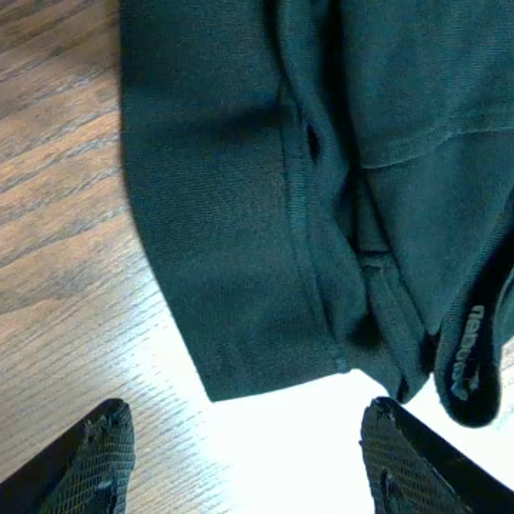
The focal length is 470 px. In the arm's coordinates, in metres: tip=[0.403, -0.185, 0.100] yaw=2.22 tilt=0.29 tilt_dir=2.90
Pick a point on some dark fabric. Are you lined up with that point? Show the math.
Dark fabric: pixel (399, 156)
Where the gripper would land: (190, 271)
Offset right in the image ≈ 0.070 m
Offset up in the image ≈ 0.050 m
Image right, in the arm's axes = (cos(yaw), sin(yaw)) = (cos(2.22), sin(2.22)) = (-0.605, 0.797)
Image up, in the arm's axes = (-sin(yaw), cos(yaw)) = (-0.797, -0.605)
Move = offset right · image right + offset up · image up = 0.070 · (-0.605, 0.797) + 0.050 · (-0.797, -0.605) = (-0.082, 0.026) m
Goal = tip + move = (0.403, -0.185) + (-0.082, 0.026) = (0.321, -0.159) m
Length of the move = √((-0.082)² + 0.026²) = 0.086 m
Lined up (within 0.02 m)? 0.086 ≥ 0.02, so no
